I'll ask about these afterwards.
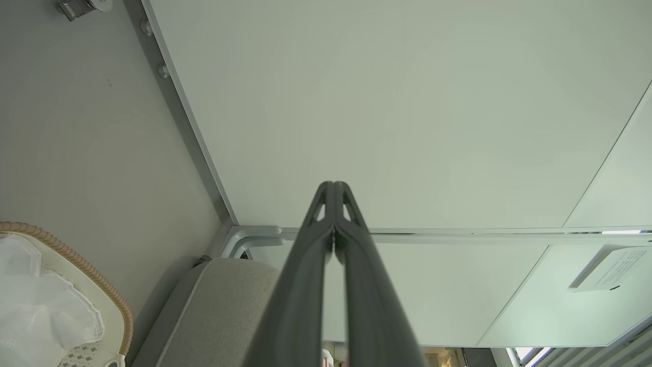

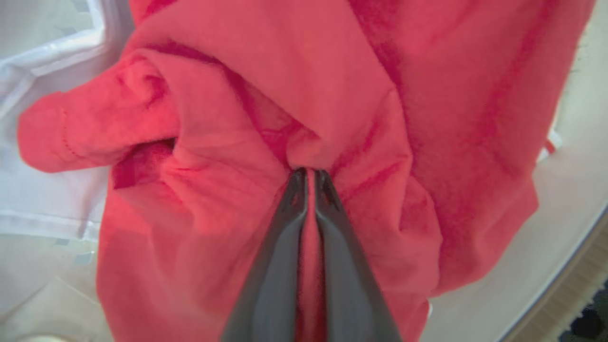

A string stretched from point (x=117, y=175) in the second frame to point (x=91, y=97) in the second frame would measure 0.03 metres.
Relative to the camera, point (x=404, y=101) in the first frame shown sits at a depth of 0.56 metres.
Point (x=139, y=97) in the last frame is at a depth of 0.08 metres.
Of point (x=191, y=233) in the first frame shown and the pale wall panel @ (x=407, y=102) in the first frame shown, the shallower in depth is the pale wall panel @ (x=407, y=102) in the first frame shown.
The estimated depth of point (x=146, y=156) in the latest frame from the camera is 0.10 metres.
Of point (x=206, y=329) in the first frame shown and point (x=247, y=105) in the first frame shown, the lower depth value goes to point (x=206, y=329) in the first frame shown.
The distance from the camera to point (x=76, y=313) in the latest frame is 0.10 metres.
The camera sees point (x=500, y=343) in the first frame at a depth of 1.24 metres.
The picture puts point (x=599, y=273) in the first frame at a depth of 0.86 metres.
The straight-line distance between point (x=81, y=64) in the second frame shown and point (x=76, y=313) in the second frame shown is 0.11 metres.
